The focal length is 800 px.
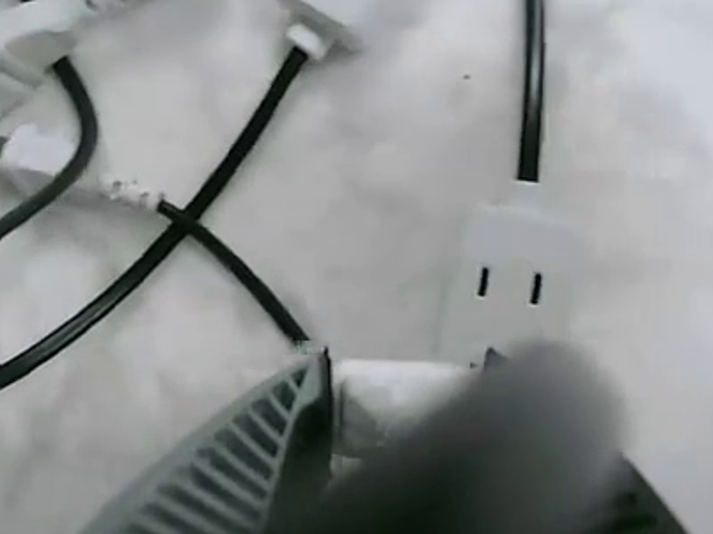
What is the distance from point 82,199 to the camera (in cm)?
22.7

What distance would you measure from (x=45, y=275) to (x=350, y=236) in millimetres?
86

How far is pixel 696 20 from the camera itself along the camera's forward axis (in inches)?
7.70

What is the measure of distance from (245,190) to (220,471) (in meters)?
0.126

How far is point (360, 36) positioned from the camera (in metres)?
0.202

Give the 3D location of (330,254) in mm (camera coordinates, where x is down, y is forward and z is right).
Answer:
(-3, 210, -7)

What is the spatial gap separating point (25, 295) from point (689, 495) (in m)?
0.179

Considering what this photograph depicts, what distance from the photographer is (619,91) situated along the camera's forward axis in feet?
0.649

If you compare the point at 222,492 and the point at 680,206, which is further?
the point at 680,206

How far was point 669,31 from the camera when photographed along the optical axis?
7.75 inches

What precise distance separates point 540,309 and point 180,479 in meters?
0.118

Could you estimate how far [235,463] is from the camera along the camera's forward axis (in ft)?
0.334

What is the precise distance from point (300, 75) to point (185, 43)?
1.39 inches

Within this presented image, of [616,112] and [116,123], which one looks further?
[116,123]

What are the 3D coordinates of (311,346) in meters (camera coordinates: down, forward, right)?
(0.020, 0.208, -0.012)

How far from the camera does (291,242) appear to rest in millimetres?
212

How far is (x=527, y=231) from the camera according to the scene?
0.198 metres

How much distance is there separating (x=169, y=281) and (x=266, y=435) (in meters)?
0.119

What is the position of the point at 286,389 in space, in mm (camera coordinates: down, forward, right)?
(18, 117, -10)

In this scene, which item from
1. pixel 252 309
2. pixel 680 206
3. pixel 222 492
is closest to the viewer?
pixel 222 492

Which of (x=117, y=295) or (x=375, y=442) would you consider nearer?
(x=375, y=442)

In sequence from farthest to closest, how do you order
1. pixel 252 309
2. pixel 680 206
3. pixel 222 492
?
pixel 252 309, pixel 680 206, pixel 222 492

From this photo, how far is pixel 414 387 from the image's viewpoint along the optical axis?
0.115 metres
